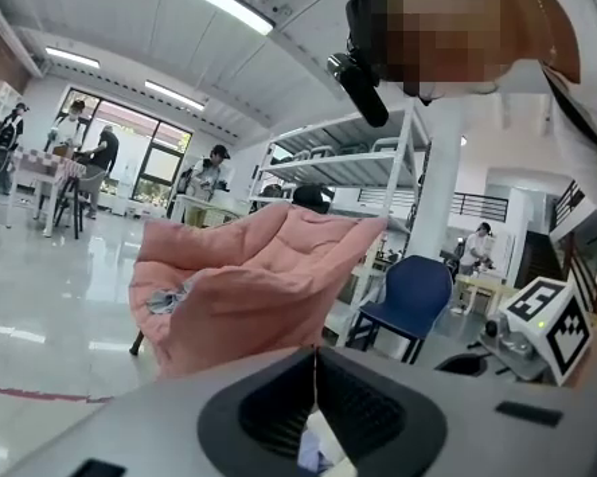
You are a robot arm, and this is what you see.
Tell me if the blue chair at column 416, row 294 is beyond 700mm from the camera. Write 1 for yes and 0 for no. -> 1
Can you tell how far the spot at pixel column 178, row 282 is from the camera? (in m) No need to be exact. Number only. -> 0.61
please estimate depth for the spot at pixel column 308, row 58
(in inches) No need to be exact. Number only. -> 83
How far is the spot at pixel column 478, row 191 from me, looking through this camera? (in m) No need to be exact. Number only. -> 5.45
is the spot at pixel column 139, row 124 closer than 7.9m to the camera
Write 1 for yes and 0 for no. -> 1
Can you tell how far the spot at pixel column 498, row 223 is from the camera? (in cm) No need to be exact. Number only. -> 490
